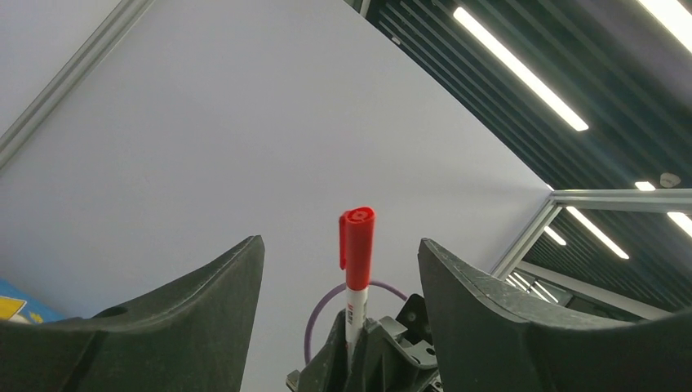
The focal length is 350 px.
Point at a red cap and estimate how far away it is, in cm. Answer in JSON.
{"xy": [357, 220], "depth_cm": 14.0}
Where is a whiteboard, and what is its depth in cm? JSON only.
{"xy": [255, 120], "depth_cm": 80.6}
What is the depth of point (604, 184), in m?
2.785
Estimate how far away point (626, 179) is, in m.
2.571
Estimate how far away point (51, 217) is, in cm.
76.7
